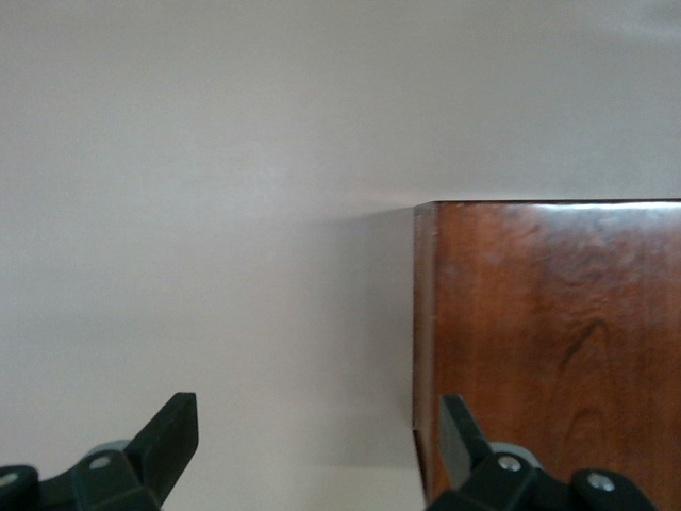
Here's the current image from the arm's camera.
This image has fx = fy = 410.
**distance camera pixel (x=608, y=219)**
About 381 mm.

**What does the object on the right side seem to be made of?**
It seems to be made of reddish-brown wood with a glossy finish.

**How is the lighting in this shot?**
The lighting is soft and rather dim, with a bright reflection along the top edge of the object on the right.

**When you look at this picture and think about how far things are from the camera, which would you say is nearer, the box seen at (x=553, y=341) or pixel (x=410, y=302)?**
The box seen at (x=553, y=341) is nearer the lens.

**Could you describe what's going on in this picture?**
Two black gripper fingers reach in from the bottom of the view, one on the left and one on the right. Behind the right one is a shiny, reddish-brown wooden object with a squared corner, set against a plain pale grey surface. Nothing appears to be held between the fingers.

